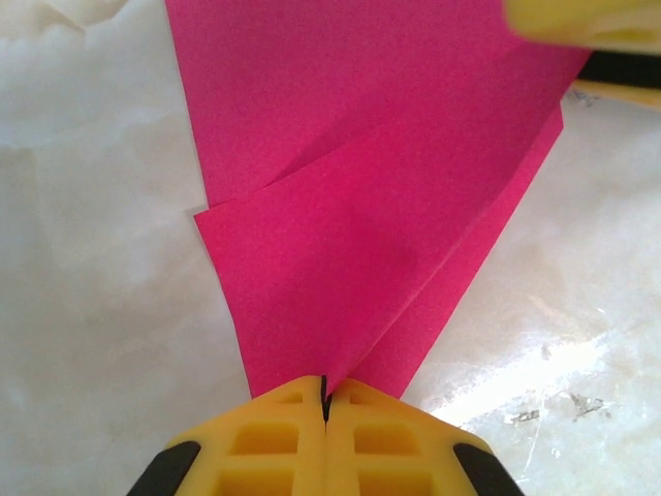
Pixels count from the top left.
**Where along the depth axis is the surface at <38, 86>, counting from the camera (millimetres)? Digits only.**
103

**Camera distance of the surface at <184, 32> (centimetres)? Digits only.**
10.4

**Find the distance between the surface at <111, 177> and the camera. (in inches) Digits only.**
4.0

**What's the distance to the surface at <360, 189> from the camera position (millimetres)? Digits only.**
101

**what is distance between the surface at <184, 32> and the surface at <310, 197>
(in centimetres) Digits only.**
5.4

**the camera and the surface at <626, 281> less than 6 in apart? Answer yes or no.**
Yes

